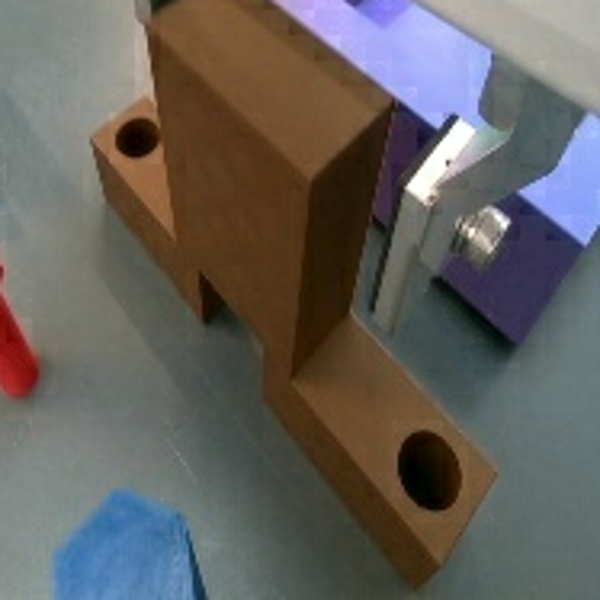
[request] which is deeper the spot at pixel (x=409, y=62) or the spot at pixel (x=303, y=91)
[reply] spot at pixel (x=409, y=62)
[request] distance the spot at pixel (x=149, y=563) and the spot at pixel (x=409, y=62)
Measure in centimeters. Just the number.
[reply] 17.5
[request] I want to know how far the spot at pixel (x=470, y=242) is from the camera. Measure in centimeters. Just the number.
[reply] 11.2
